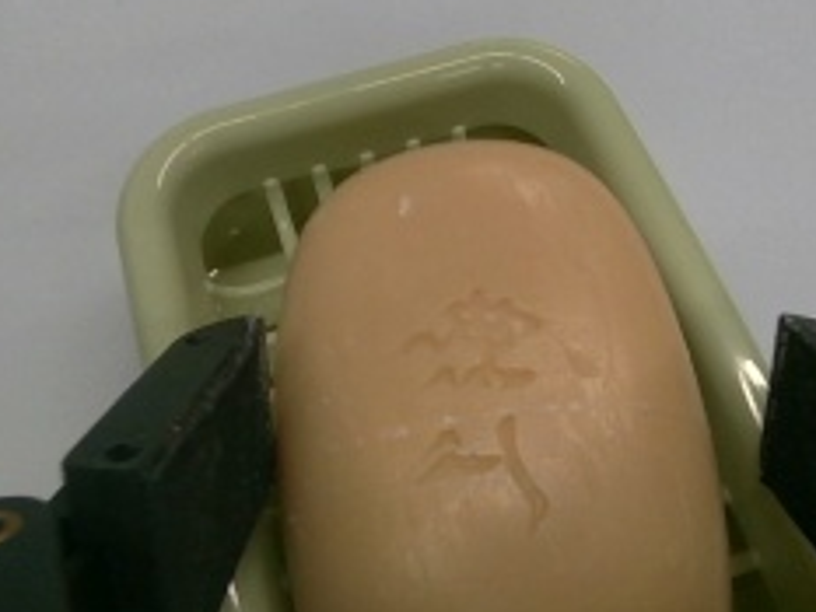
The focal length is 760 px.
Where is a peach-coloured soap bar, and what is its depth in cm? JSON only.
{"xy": [506, 540], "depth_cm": 7.4}
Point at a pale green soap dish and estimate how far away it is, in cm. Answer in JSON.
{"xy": [243, 169], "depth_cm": 12.8}
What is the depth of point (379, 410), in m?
0.091
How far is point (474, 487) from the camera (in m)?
0.076
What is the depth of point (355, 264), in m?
0.090
